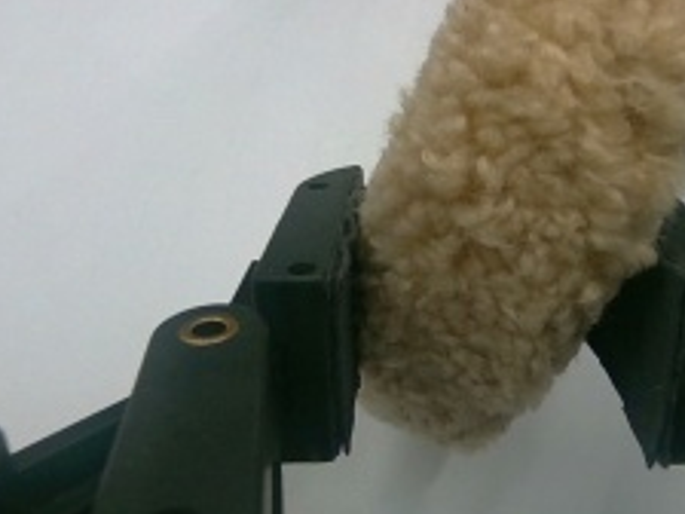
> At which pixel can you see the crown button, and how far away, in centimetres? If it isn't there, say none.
none
> How far off is the point at 62,117 from the point at 276,145?
8.0 centimetres
> Can you see the fleece? Write 1 for yes and 0 for no.
1
> Estimate the distance that separates the point at 84,1 and the point at 99,4.
0.8 centimetres
